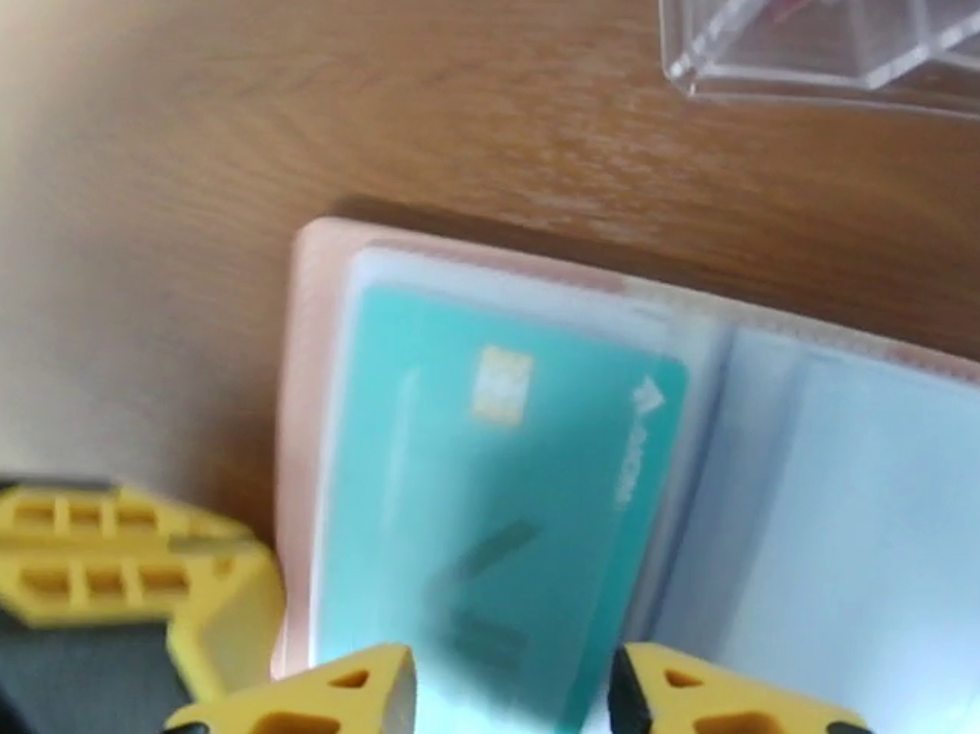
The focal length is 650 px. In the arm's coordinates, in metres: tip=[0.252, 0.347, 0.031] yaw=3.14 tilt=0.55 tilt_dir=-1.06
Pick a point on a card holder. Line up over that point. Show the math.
Card holder: pixel (302, 328)
Where the gripper would land: (569, 621)
Gap right in the image ≈ -0.055 m
Gap up in the image ≈ 0.050 m
Image right, in the arm's axes = (cos(yaw), sin(yaw)) = (cos(3.14), sin(3.14)) = (-1.000, 0.002)
Image up, in the arm's axes = (-sin(yaw), cos(yaw)) = (-0.002, -1.000)
Move = gap right × image right + gap up × image up = -0.055 × (-1.000, 0.002) + 0.050 × (-0.002, -1.000) = (0.055, -0.050) m
New position = tip + move = (0.252, 0.347) + (0.055, -0.050) = (0.307, 0.297) m
Distance to move = √(0.055² + (-0.050)²) = 0.074 m
Already lined up (within 0.02 m)? 0.074 ≥ 0.02, so no
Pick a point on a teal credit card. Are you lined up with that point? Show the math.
Teal credit card: pixel (502, 497)
Where the gripper would land: (569, 621)
Gap right in the image ≈ -0.011 m
Gap up in the image ≈ 0.022 m
Image right, in the arm's axes = (cos(yaw), sin(yaw)) = (cos(3.14), sin(3.14)) = (-1.000, 0.002)
Image up, in the arm's axes = (-sin(yaw), cos(yaw)) = (-0.002, -1.000)
Move = gap right × image right + gap up × image up = -0.011 × (-1.000, 0.002) + 0.022 × (-0.002, -1.000) = (0.011, -0.022) m
New position = tip + move = (0.252, 0.347) + (0.011, -0.022) = (0.263, 0.325) m
Distance to move = √(0.011² + (-0.022)²) = 0.025 m
Lined up (within 0.02 m)? 0.025 ≥ 0.02, so no
